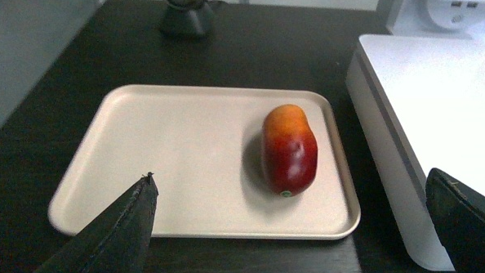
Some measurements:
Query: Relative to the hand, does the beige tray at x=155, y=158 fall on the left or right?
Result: left
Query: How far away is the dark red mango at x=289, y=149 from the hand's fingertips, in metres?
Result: 0.220
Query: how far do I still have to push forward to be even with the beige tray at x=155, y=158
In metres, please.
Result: 0.220
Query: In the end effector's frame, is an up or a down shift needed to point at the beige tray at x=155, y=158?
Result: down
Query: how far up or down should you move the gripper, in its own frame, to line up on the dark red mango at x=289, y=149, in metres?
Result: down: 0.121
